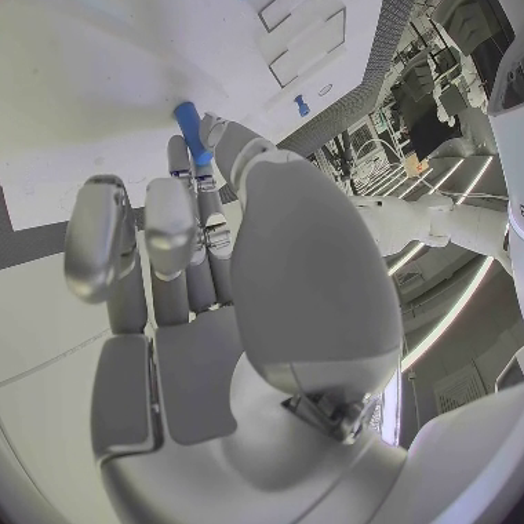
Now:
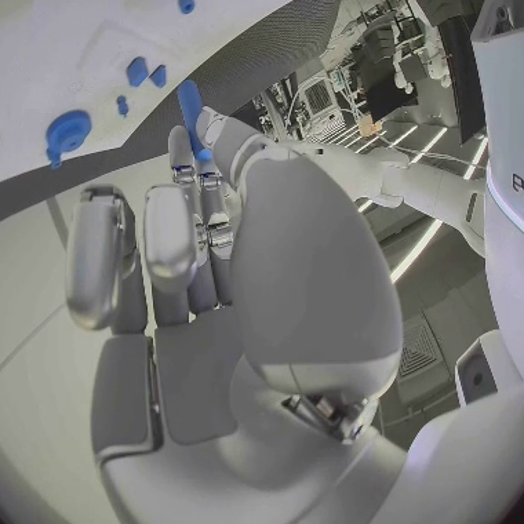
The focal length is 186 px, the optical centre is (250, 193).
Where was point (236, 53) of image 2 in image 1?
[312, 125]
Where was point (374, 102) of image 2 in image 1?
[418, 140]
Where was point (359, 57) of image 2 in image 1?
[399, 96]
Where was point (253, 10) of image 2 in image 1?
[332, 99]
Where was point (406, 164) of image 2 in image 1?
[450, 207]
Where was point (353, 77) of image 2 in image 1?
[395, 117]
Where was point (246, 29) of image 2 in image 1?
[323, 110]
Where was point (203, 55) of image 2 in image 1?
[292, 130]
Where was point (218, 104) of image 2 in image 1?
hidden
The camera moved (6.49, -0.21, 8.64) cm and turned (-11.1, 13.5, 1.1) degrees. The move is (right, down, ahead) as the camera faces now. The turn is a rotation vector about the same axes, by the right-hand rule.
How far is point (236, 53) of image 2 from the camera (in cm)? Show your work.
Match in image 1: (312, 125)
Lens distortion: too large to triangulate
Depth ~ 27.3 cm
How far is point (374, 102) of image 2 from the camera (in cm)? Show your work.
Match in image 1: (418, 140)
Lens distortion: too large to triangulate
Depth ~ 237.4 cm
